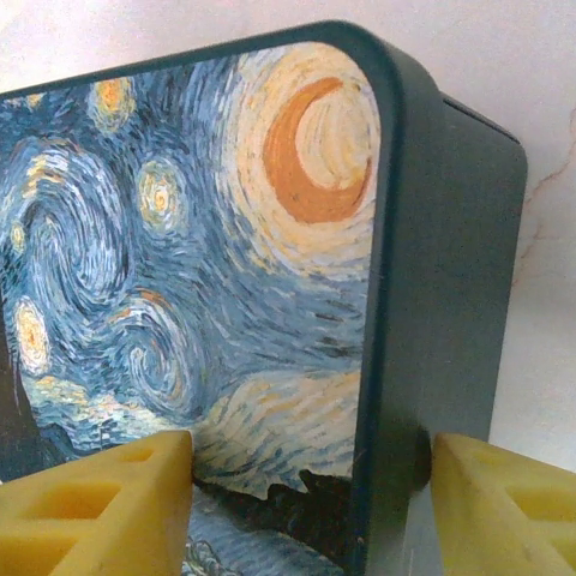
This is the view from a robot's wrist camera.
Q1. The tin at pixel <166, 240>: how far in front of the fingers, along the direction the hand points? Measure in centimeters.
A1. 1.9

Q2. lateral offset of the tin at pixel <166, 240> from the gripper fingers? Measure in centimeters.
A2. 3.0 to the left

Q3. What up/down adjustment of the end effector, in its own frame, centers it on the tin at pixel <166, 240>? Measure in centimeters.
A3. 3.9 up

